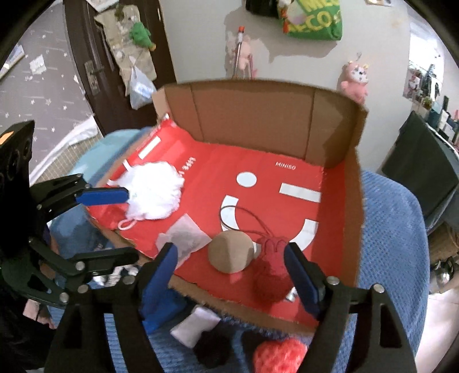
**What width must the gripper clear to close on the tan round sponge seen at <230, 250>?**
Approximately 0.053m.

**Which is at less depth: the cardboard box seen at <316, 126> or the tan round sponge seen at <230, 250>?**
The tan round sponge.

